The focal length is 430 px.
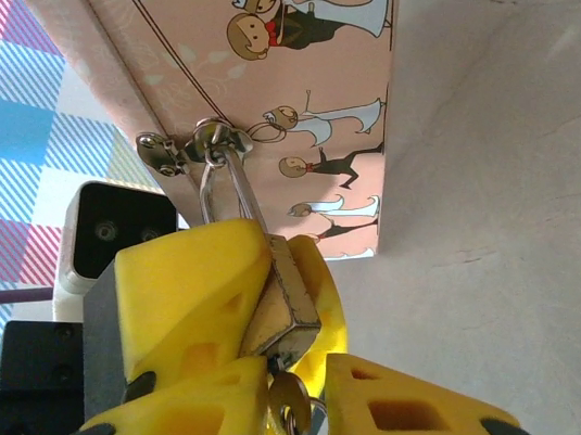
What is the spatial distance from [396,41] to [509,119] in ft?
0.368

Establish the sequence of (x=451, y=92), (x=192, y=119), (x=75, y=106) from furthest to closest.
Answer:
(x=75, y=106) > (x=451, y=92) > (x=192, y=119)

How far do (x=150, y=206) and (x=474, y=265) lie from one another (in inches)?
5.47

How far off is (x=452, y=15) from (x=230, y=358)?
0.203m

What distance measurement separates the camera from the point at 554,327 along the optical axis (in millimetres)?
140

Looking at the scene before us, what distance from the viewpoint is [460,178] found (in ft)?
0.624

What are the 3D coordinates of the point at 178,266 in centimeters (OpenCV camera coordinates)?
(-2.5, 1.1, 9.5)

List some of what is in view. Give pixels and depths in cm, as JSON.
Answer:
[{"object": "key", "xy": [289, 408], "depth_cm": 9.4}, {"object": "padlock", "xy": [285, 307], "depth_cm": 9.0}]

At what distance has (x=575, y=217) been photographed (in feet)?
0.459

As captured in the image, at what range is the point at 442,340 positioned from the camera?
184mm

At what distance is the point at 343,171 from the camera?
16.3cm

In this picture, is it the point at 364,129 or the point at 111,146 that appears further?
the point at 111,146

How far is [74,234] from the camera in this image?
0.530 feet

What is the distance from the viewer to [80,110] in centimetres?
66.3

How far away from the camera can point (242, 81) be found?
4.76 inches

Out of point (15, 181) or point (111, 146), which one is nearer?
point (15, 181)

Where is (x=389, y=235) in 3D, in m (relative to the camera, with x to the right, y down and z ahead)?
(0.054, 0.010, 0.232)

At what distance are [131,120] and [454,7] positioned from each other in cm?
17.3
